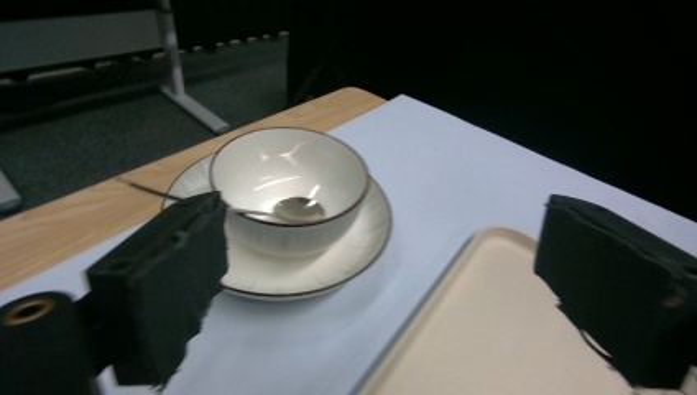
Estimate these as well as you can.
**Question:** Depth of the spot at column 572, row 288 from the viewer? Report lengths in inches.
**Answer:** Roughly 3.2 in.

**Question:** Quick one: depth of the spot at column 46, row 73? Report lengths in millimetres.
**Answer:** Its depth is about 1653 mm.

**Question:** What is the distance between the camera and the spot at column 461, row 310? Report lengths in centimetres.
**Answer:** Somewhere near 27.3 cm.

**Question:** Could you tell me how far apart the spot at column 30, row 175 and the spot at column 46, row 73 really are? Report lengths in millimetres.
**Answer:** Looks like 757 mm.

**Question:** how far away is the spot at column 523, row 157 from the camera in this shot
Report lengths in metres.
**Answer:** Somewhere near 0.475 m.

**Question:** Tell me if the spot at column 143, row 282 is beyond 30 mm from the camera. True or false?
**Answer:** true

